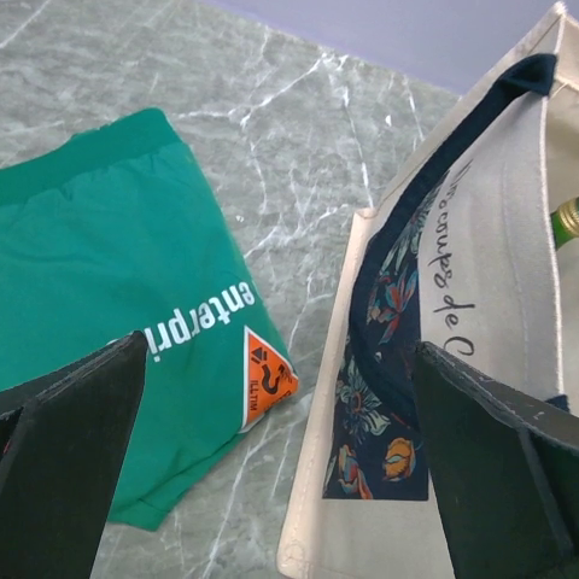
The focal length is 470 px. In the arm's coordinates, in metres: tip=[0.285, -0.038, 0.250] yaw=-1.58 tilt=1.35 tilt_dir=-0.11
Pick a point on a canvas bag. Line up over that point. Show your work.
Canvas bag: at (551, 320)
Where the gripper would land: (176, 436)
Error right in the image ≈ 0.109 m
Error up in the image ≈ 0.022 m
Image right, in the arm's axes = (cos(yaw), sin(yaw)) = (cos(-1.58), sin(-1.58)) = (-0.009, -1.000)
Image up, in the arm's axes = (-sin(yaw), cos(yaw)) = (1.000, -0.009)
Move = error right × image right + error up × image up = 0.109 × (-0.009, -1.000) + 0.022 × (1.000, -0.009) = (0.021, -0.109) m
Target = tip + move = (0.285, -0.038) + (0.021, -0.109) = (0.306, -0.147) m
Distance to move = √(0.021² + (-0.109)²) = 0.111 m
Already lined up (within 0.02 m)? 0.111 ≥ 0.02, so no
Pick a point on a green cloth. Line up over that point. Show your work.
Green cloth: at (74, 247)
Where the gripper would land: (176, 436)
Error right in the image ≈ -0.086 m
Error up in the image ≈ 0.118 m
Image right, in the arm's axes = (cos(yaw), sin(yaw)) = (cos(-1.58), sin(-1.58)) = (-0.009, -1.000)
Image up, in the arm's axes = (-sin(yaw), cos(yaw)) = (1.000, -0.009)
Move = error right × image right + error up × image up = -0.086 × (-0.009, -1.000) + 0.118 × (1.000, -0.009) = (0.119, 0.085) m
Target = tip + move = (0.285, -0.038) + (0.119, 0.085) = (0.404, 0.047) m
Distance to move = √(0.119² + 0.085²) = 0.146 m
Already lined up (within 0.02 m)? 0.146 ≥ 0.02, so no
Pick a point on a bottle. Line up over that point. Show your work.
Bottle: at (578, 217)
Where the gripper would land: (176, 436)
Error right in the image ≈ 0.244 m
Error up in the image ≈ 0.146 m
Image right, in the arm's axes = (cos(yaw), sin(yaw)) = (cos(-1.58), sin(-1.58)) = (-0.009, -1.000)
Image up, in the arm's axes = (-sin(yaw), cos(yaw)) = (1.000, -0.009)
Move = error right × image right + error up × image up = 0.244 × (-0.009, -1.000) + 0.146 × (1.000, -0.009) = (0.144, -0.245) m
Target = tip + move = (0.285, -0.038) + (0.144, -0.245) = (0.429, -0.283) m
Distance to move = √(0.144² + (-0.245)²) = 0.284 m
Already lined up (within 0.02 m)? 0.284 ≥ 0.02, so no
